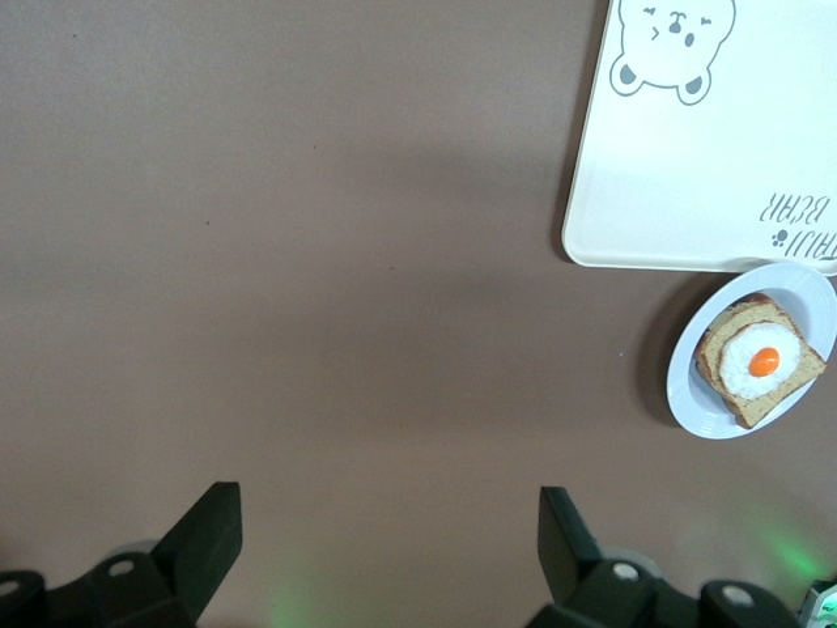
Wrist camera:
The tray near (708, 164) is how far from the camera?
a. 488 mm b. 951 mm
a
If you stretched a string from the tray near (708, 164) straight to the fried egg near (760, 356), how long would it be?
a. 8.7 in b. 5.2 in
a
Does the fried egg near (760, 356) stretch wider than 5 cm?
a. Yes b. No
a
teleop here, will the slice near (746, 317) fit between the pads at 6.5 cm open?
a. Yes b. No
b
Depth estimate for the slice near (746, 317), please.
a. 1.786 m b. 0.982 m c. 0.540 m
c
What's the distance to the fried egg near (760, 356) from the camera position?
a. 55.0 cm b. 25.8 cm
a
